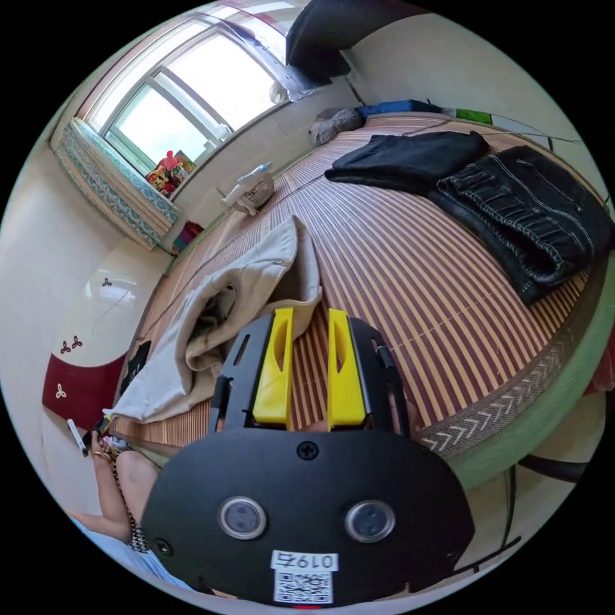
What's the depth of the point at x=330, y=261 in this frame? Round it.

33 cm.

farther from camera: the point at x=282, y=180 than the point at x=179, y=196?

No.

Can you measure the point at x=421, y=184 to the point at x=436, y=388? Round it.

37 cm.

